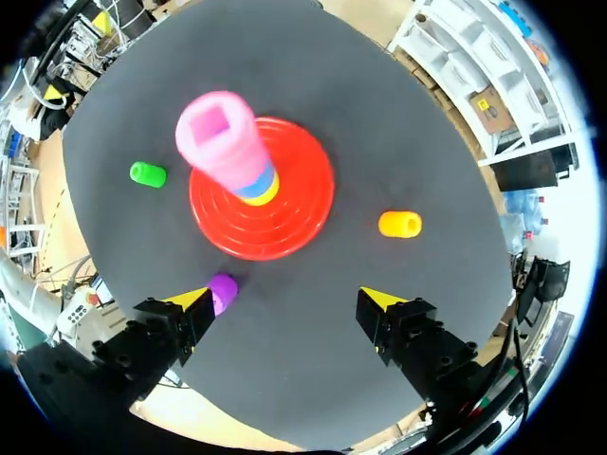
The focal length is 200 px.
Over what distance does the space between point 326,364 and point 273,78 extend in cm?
42.8

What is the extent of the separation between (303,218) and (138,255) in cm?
24.9

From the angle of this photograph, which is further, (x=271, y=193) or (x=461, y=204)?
(x=461, y=204)

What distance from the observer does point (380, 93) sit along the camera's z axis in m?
0.239

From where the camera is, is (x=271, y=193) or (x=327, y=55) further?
(x=327, y=55)

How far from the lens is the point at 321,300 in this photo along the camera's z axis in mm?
239

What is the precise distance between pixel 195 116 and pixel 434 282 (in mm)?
344

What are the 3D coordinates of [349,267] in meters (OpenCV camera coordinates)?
(0.072, 0.058, 0.240)

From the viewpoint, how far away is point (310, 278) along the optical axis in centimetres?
23.9

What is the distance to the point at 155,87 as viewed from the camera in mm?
231

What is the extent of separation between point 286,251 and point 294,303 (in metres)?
0.075

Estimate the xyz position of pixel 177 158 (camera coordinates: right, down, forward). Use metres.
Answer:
(-0.158, -0.087, 0.235)

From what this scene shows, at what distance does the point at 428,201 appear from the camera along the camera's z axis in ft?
0.793

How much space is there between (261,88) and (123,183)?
260 mm

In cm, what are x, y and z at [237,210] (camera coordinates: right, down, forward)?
(-5.9, -1.1, 21.3)

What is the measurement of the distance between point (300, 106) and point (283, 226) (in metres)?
0.162

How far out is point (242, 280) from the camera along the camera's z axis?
0.237 meters

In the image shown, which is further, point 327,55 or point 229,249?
point 327,55

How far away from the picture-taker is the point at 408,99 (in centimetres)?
24.0

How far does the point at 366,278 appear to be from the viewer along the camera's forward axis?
240 millimetres

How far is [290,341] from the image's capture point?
0.238 metres
